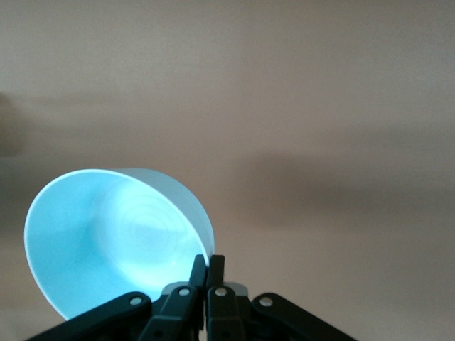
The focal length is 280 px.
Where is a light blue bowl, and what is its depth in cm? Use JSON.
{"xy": [111, 234], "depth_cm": 19.9}
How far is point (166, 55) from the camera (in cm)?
41.3
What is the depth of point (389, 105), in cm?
38.6
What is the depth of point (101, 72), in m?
0.44
